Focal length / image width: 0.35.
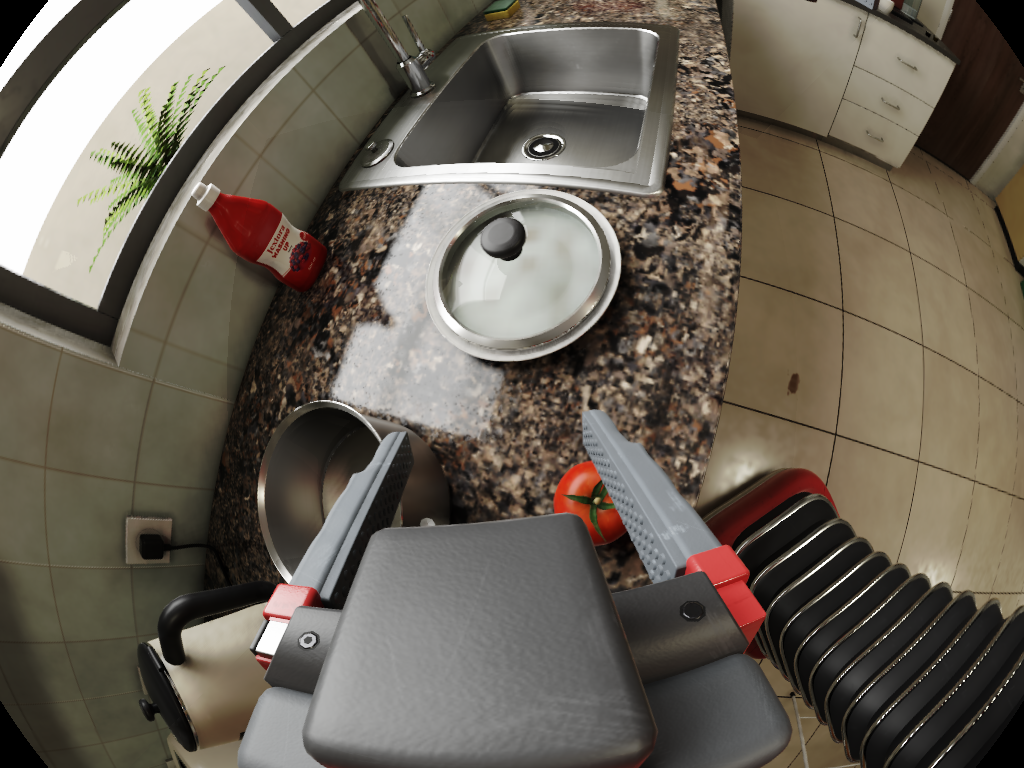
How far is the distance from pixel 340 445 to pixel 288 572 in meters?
0.153

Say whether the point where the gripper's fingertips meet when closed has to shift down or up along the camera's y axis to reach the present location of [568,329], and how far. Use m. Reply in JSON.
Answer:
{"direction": "up", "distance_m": 0.071}

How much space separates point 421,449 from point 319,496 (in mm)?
160

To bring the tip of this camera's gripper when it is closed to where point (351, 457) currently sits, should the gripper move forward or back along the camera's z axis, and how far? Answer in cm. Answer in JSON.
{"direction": "forward", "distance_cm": 19.2}

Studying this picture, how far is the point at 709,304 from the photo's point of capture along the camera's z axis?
295 mm

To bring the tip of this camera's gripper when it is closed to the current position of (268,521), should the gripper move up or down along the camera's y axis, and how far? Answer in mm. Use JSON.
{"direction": "down", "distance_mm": 108}

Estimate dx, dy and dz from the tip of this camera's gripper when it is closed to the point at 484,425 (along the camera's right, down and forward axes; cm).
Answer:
(-1.8, 1.3, 16.3)

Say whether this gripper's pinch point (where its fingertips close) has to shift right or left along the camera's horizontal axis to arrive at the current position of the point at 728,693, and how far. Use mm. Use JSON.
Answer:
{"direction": "right", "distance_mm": 37}

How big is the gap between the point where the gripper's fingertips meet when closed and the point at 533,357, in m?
0.153

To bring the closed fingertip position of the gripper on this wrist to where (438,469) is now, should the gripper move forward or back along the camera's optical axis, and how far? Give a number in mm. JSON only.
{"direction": "forward", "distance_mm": 149}

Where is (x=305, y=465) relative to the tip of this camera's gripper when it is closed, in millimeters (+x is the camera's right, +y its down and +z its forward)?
(-212, 61, 169)

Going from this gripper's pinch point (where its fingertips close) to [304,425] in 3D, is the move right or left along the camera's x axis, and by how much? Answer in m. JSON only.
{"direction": "left", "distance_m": 0.190}

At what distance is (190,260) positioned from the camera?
33.1 centimetres

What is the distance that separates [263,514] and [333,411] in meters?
0.130

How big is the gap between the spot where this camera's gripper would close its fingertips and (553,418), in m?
0.153

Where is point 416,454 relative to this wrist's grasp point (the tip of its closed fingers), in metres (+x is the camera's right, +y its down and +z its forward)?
(-0.073, 0.034, 0.128)

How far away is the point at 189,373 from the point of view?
37.1cm

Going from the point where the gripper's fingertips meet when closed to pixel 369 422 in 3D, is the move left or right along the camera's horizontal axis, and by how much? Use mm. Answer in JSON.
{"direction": "left", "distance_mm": 106}

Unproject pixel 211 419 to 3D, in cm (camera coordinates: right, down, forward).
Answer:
(-45.9, 5.4, 41.9)

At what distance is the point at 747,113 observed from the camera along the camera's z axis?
126.0 centimetres
